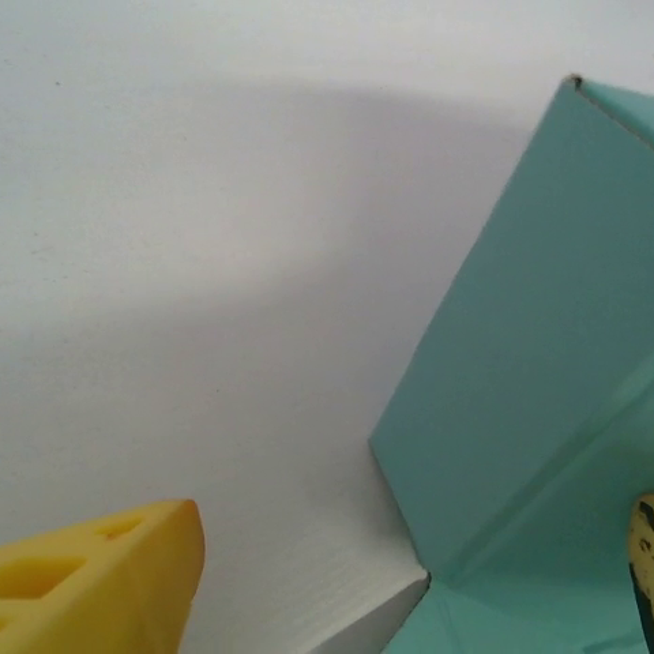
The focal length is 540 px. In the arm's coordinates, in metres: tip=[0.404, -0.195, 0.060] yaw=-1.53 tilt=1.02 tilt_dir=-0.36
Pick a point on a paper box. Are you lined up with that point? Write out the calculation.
Paper box: pixel (590, 354)
Spot straight below the gripper: (317, 541)
Error right in the picture ~ 0.007 m
Error up in the picture ~ 0.021 m
Picture right, in the arm's axes = (cos(yaw), sin(yaw)) = (cos(-1.53), sin(-1.53)) = (0.041, -0.999)
Picture up, in the arm's axes = (-sin(yaw), cos(yaw)) = (0.999, 0.041)
Move = error right * picture right + error up * picture up = 0.007 * (0.041, -0.999) + 0.021 * (0.999, 0.041) = (0.021, -0.006) m
Goal = tip + move = (0.404, -0.195) + (0.021, -0.006) = (0.425, -0.201) m
Distance to move = sqrt(0.021**2 + (-0.006)**2) = 0.022 m
Lined up (within 0.02 m)? 0.022 >= 0.02, so no
